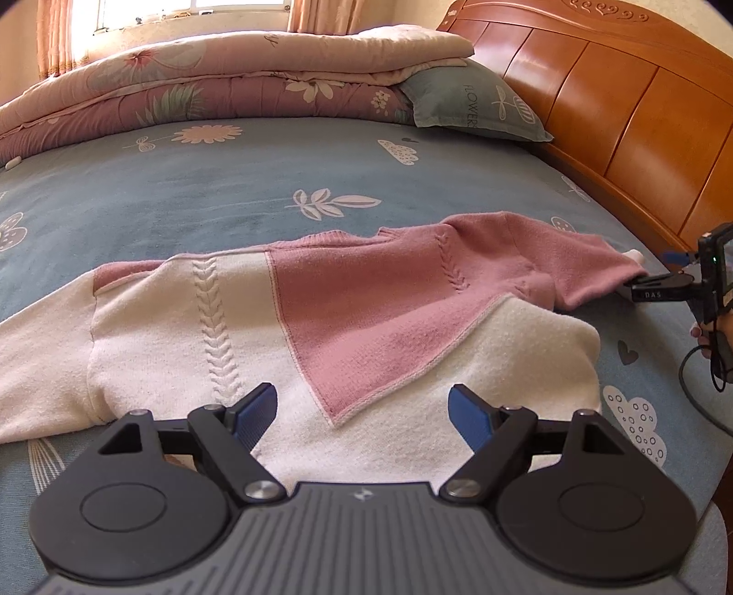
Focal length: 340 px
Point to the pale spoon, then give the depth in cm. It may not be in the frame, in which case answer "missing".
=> missing
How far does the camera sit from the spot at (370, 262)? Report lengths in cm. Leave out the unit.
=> 31.7
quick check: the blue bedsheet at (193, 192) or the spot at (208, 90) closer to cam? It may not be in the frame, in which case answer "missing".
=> blue bedsheet at (193, 192)
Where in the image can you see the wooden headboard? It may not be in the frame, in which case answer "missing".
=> (609, 105)
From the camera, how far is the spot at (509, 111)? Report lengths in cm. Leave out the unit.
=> 76.2
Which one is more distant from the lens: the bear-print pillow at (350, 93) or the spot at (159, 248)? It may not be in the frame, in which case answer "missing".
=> missing
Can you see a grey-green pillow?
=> yes
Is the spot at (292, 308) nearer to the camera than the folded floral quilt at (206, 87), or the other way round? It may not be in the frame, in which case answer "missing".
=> spot at (292, 308)
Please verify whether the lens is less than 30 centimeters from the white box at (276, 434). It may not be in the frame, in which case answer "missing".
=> missing
